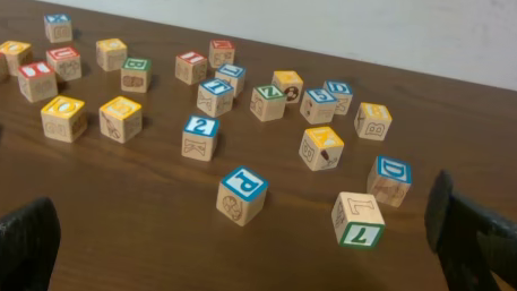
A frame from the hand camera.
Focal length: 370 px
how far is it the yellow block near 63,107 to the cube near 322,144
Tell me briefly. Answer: About 25.2 cm, straight-line.
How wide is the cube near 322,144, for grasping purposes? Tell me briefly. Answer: That'd be about 4.3 cm.
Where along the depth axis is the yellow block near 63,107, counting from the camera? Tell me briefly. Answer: Roughly 34.9 cm from the viewpoint.
